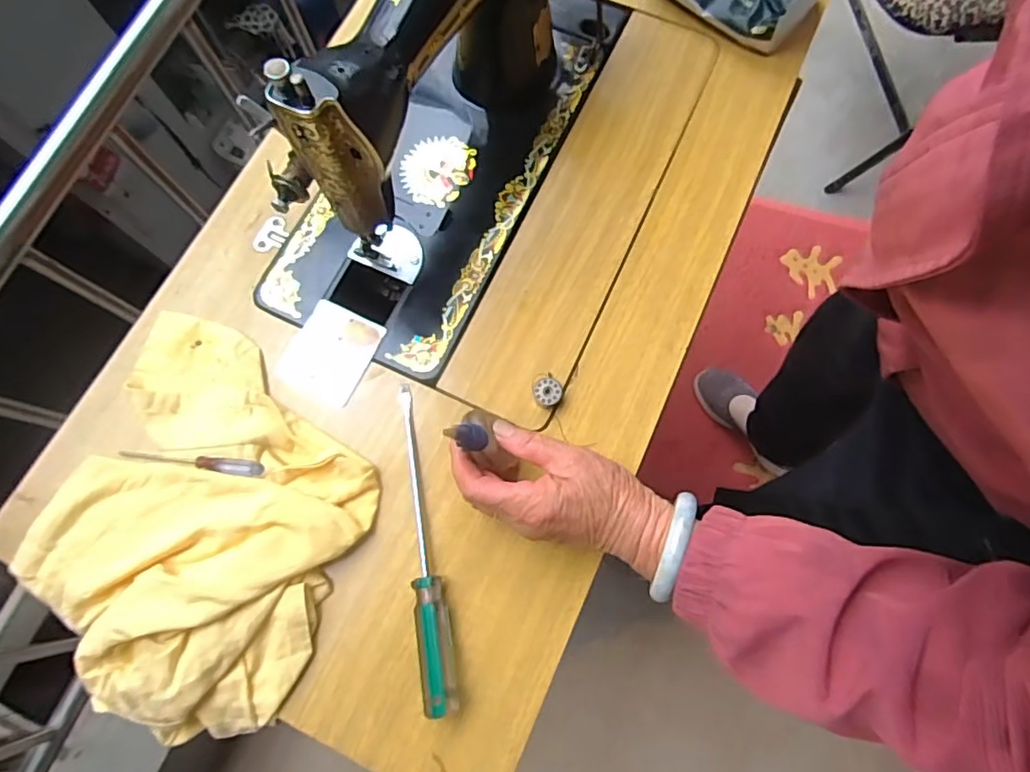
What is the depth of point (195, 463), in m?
0.431
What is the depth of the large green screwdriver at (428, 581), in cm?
42.3
